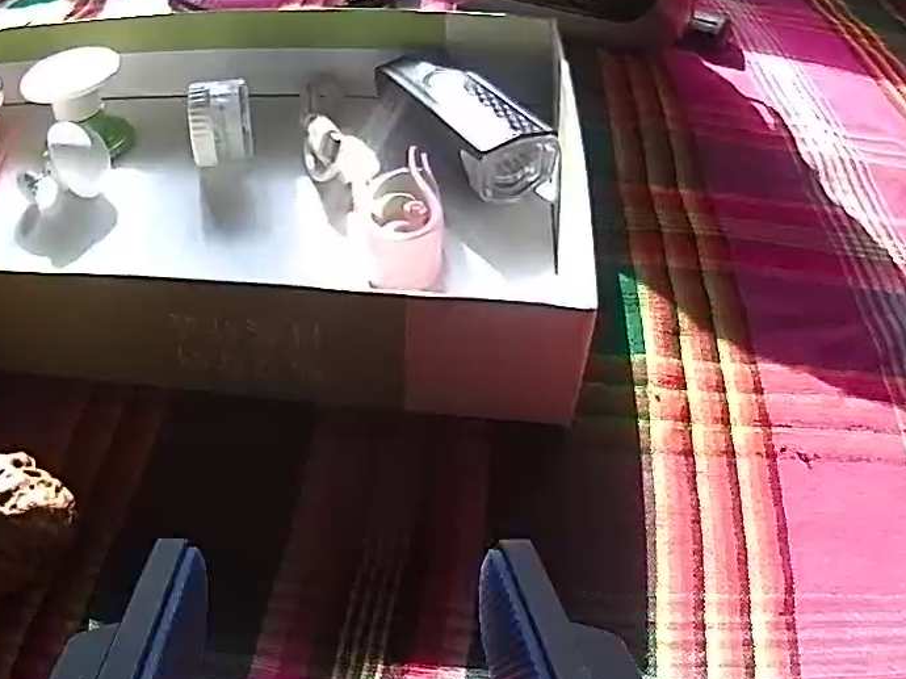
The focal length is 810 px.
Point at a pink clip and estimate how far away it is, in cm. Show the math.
Pixel: (395, 214)
Edges: (357, 239), (442, 212)
Size in the image = √((442 − 357)² + (239 − 212)²) = 89 px
Real size ≈ 2.3 cm
Distance from the camera = focal length × real size ÷ size in the image = 810 × 2.3 ÷ 89 = 20.9 cm
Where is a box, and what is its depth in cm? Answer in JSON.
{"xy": [192, 280], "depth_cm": 16.1}
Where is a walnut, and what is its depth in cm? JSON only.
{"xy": [1, 511], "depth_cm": 14.1}
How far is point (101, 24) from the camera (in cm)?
27.5
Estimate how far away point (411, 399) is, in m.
0.177
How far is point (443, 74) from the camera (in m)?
0.245
